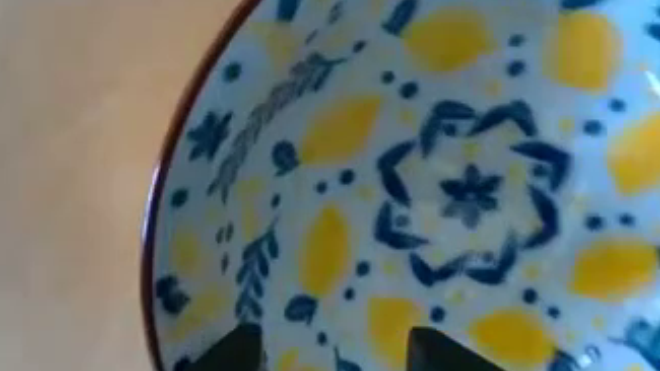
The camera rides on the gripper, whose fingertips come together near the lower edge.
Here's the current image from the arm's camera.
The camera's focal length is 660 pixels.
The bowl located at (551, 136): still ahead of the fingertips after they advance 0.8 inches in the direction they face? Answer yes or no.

yes

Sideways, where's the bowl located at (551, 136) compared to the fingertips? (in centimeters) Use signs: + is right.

4.6

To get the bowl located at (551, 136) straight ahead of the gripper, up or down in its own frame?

up

